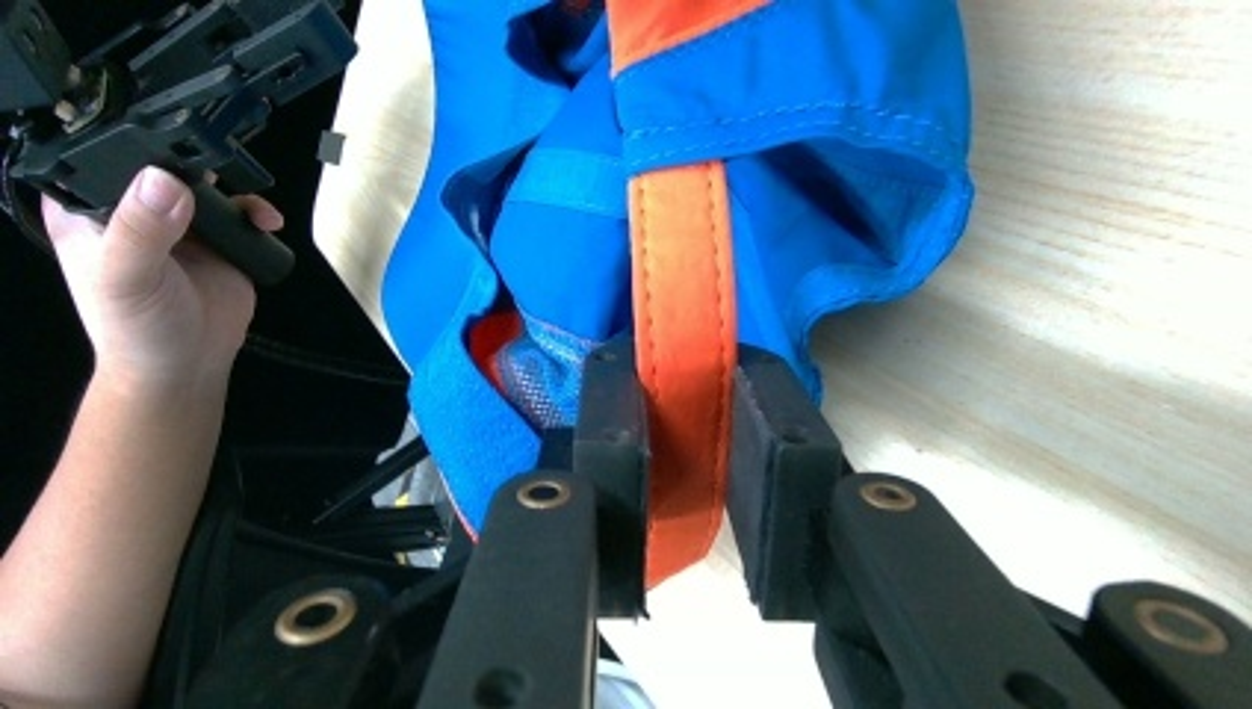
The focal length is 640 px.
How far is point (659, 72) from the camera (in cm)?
9.1
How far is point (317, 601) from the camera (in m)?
0.058
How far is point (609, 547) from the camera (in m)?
0.079
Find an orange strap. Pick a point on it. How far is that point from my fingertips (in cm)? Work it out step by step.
Where the fingertips would meet: at (675, 391), depth ≈ 11.2 cm
Orange strap: at (680, 279), depth ≈ 9.1 cm
Forward = object depth − fingertip depth = 9.1 − 11.2 = -2.1 cm
Right of the fingertips ≈ -0.1 cm
Down from the fingertips ≈ -1.7 cm
Straight-line distance = √(forward² + right² + down²) = √((-2.1)² + (-0.1)² + (-1.7)²) = 2.7 cm
